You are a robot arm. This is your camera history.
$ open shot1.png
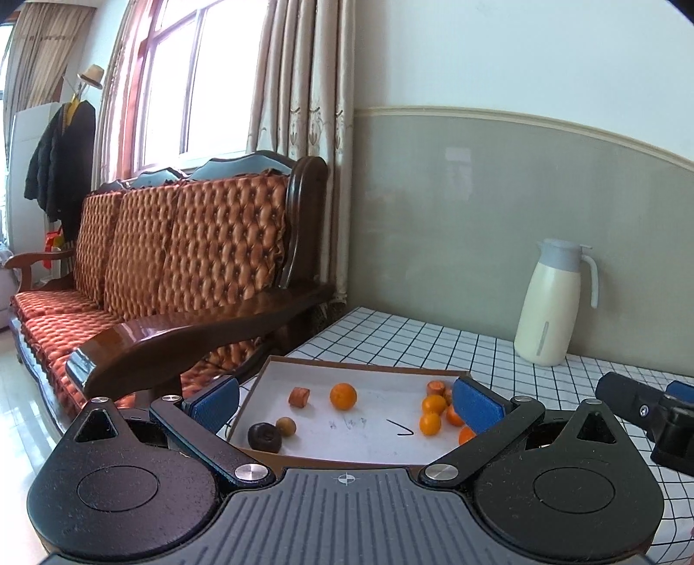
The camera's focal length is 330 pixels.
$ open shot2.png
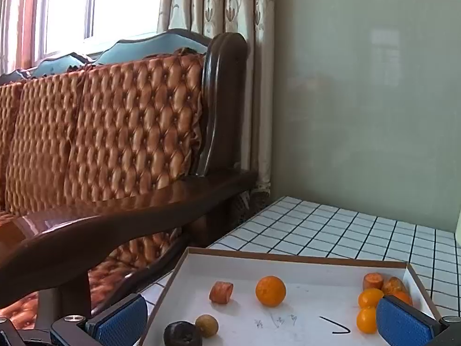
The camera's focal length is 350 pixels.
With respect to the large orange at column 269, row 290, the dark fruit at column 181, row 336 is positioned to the left in the frame.
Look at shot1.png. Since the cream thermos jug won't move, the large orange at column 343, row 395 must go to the right in the image to meet it.
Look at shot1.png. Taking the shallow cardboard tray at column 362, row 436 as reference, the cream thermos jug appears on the right side in the photo.
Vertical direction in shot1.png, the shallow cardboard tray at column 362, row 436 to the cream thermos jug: up.
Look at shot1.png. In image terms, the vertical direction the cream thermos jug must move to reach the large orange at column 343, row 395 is down.
